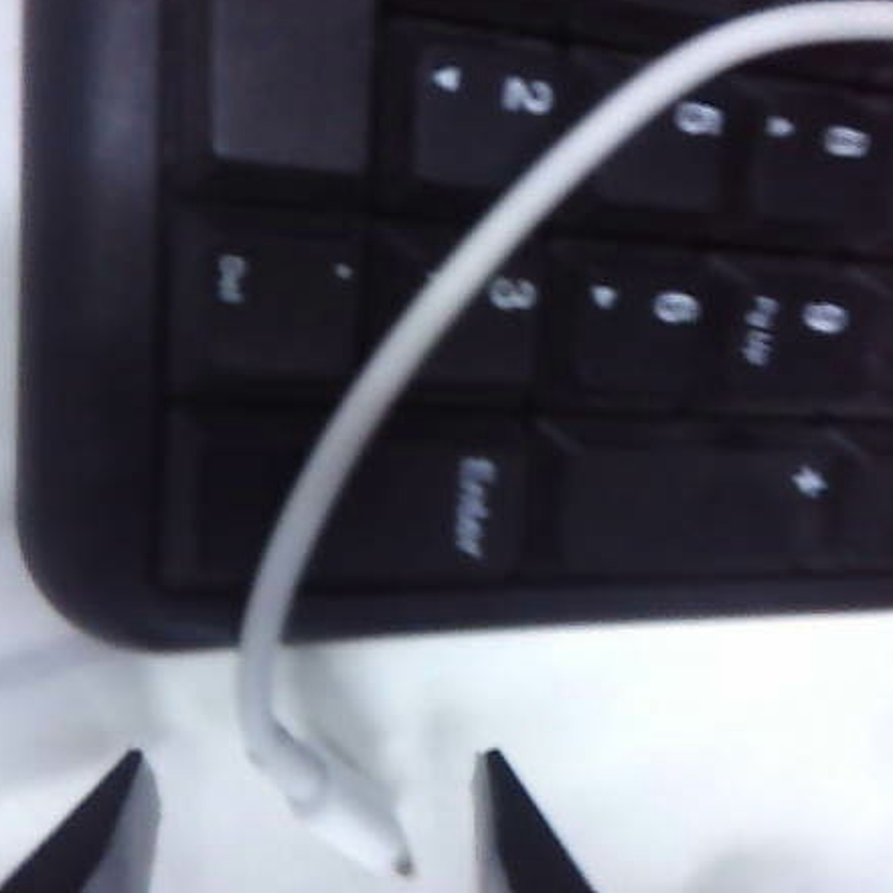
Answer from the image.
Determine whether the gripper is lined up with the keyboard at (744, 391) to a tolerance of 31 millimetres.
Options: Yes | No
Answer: No
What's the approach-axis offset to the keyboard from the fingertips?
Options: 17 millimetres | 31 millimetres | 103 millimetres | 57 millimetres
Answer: 31 millimetres
